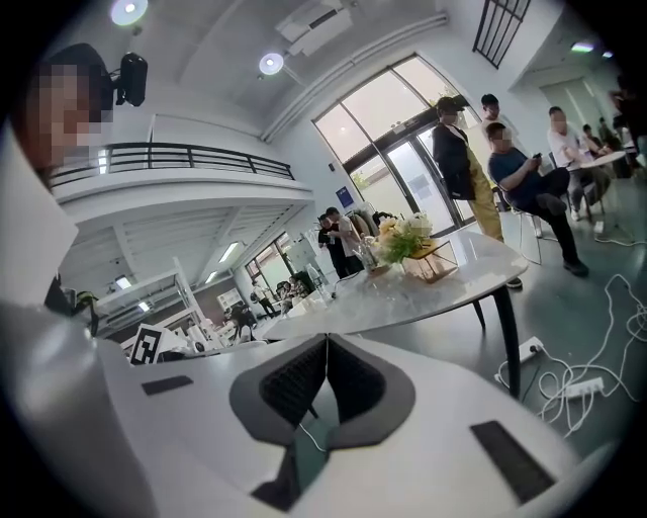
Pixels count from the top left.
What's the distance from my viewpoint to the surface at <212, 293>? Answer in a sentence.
The camera is separated from the surface at <212, 293> by 4.87 meters.

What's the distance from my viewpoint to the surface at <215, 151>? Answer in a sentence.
The camera is separated from the surface at <215, 151> by 2.13 meters.

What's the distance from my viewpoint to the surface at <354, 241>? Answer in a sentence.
The camera is separated from the surface at <354, 241> by 2.32 meters.

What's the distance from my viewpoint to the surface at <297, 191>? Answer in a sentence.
The camera is separated from the surface at <297, 191> by 3.46 meters.

